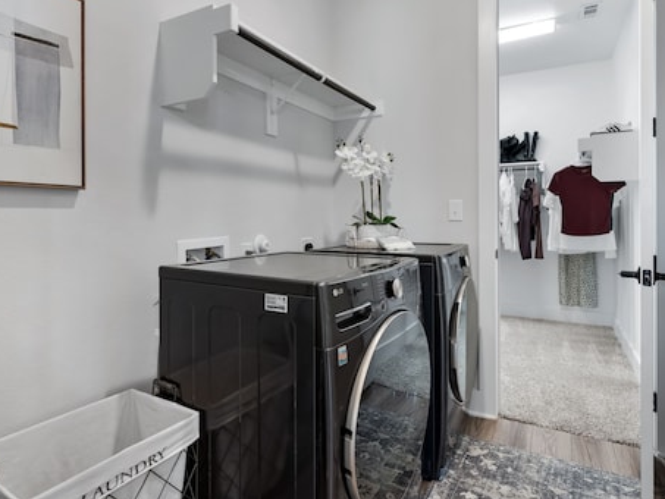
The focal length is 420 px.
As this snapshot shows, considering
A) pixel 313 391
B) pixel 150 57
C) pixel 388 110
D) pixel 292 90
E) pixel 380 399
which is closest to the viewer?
pixel 313 391

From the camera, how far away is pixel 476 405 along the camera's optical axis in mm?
2312

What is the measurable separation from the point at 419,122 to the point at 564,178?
2032mm

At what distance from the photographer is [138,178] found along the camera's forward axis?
1406mm

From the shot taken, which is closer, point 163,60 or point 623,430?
point 163,60

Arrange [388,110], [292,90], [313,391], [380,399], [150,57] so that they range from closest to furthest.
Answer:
[313,391] < [380,399] < [150,57] < [292,90] < [388,110]

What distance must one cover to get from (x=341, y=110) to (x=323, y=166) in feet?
1.20

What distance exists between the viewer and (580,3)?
2874 millimetres

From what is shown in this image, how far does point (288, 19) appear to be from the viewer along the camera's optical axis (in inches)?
86.4

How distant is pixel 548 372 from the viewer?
116 inches

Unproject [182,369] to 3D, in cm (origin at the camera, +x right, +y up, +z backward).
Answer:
(-44, -35, -125)

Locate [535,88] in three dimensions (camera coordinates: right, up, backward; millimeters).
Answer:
(2133, 1698, -4294)

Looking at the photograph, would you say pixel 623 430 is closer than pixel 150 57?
No

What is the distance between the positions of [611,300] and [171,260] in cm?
406

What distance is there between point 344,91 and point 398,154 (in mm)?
565

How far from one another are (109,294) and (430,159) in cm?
177

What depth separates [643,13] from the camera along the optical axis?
4.59 feet

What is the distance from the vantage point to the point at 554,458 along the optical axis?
1.91 m

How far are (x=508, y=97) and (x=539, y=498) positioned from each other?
13.1 feet

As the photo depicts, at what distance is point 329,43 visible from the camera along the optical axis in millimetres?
2610

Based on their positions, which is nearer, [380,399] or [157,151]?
[380,399]

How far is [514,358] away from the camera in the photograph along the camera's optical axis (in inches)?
127

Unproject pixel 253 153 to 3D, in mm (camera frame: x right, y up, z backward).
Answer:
(-375, 458, -1946)
